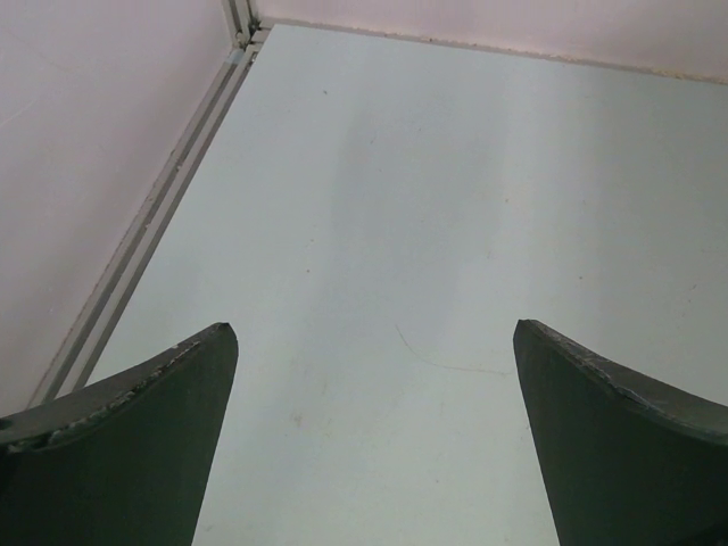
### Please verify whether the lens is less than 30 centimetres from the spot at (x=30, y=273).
no

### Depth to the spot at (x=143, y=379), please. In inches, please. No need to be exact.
4 inches

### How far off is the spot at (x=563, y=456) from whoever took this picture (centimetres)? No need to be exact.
11 centimetres

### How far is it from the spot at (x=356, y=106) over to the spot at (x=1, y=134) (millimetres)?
321 millimetres

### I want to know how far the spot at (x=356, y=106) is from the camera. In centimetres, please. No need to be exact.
54 centimetres

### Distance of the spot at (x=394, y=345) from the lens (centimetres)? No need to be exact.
40 centimetres

